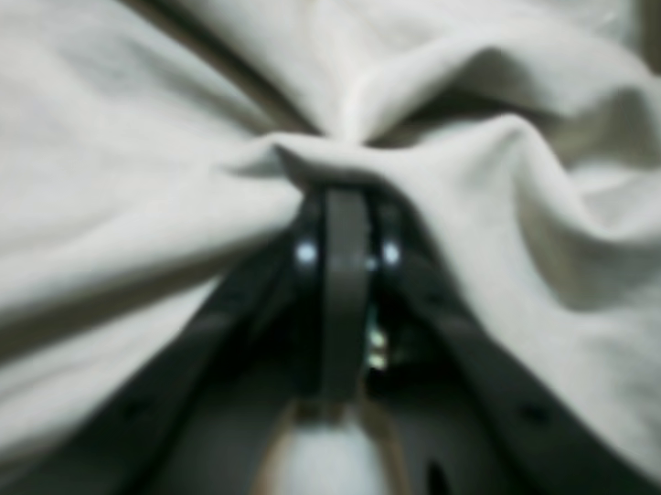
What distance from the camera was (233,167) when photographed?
0.111 metres

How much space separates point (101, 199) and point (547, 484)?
3.91 inches

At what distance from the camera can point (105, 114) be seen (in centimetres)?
11.0

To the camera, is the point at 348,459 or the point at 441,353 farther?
the point at 348,459

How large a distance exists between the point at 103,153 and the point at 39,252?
0.082 feet

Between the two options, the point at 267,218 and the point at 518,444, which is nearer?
the point at 518,444

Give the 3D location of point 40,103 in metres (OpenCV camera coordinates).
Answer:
(-0.062, -0.031, 0.107)

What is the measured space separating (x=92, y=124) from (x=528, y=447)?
0.345 ft

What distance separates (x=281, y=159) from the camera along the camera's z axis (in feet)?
0.363

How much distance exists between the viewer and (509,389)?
0.218ft

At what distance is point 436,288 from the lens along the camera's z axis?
8.8 cm

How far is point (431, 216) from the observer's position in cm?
10.9

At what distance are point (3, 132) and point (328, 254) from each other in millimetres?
74

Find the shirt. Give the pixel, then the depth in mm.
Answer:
(14, 147), 106 mm

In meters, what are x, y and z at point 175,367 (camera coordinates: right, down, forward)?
(-0.022, 0.017, 0.070)

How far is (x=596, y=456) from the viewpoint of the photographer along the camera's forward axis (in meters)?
0.057

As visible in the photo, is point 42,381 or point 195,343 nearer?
point 195,343

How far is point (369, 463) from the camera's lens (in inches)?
4.28
